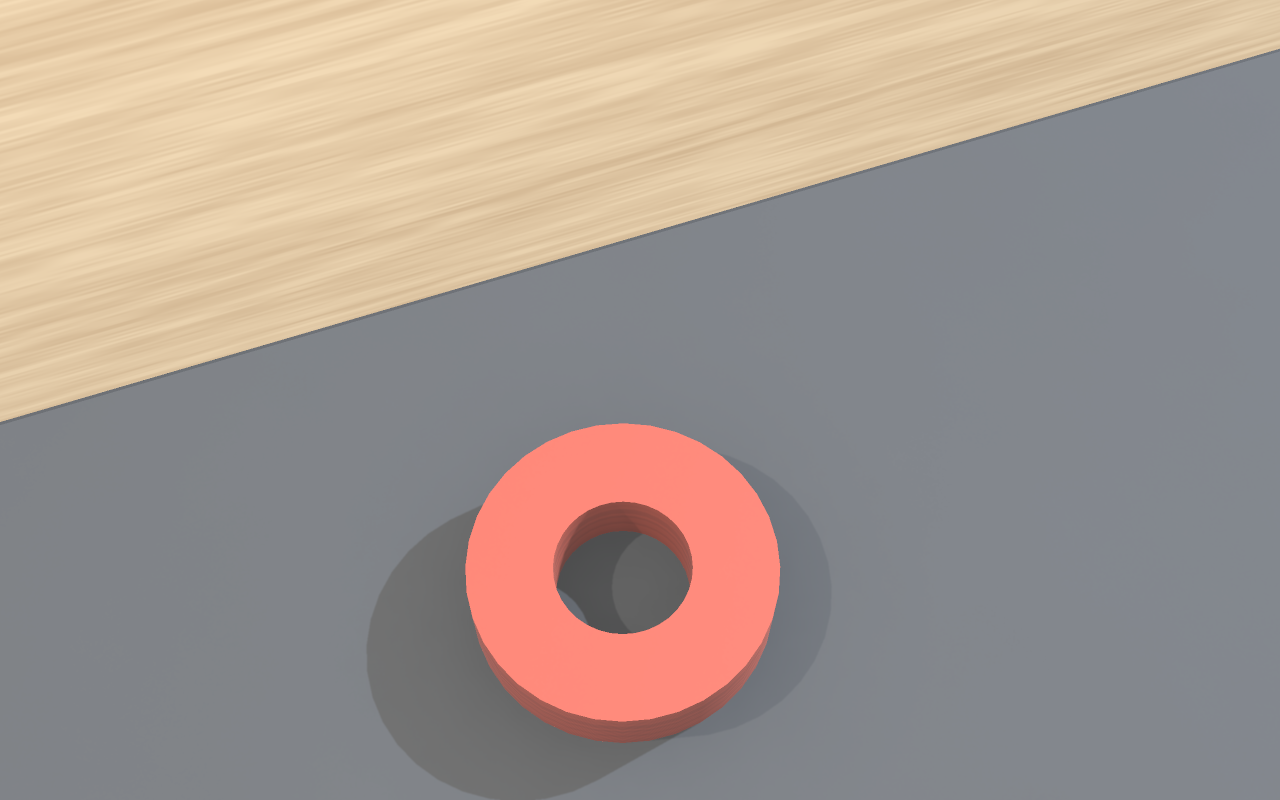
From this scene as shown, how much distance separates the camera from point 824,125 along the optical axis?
3.331 feet

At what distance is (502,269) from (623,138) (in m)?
0.127

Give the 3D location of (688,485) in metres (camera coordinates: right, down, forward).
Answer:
(0.011, 0.020, 0.408)

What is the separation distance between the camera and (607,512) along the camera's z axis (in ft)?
1.350

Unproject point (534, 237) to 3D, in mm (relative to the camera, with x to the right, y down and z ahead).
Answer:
(-61, -95, 1018)

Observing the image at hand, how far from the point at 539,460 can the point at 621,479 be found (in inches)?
0.78

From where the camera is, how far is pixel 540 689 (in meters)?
0.387

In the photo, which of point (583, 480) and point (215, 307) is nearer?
point (583, 480)

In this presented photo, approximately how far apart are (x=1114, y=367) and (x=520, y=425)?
0.495 feet

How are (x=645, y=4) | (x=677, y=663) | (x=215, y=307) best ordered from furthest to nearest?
(x=215, y=307), (x=645, y=4), (x=677, y=663)

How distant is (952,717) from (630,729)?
0.248 feet

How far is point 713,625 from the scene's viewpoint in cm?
39.4

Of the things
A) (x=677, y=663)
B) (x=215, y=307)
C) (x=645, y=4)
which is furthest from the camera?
(x=215, y=307)

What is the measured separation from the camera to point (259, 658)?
0.410 meters

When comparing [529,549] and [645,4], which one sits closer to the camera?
[529,549]

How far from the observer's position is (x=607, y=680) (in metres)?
0.388

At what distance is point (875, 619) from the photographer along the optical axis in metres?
0.415

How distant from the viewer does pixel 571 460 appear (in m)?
0.411

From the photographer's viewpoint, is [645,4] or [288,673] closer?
[288,673]

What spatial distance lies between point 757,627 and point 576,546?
0.170 feet

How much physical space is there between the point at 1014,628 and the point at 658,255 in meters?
0.131

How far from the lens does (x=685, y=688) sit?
15.27 inches

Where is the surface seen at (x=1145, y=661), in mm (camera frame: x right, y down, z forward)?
(119, 61, 411)
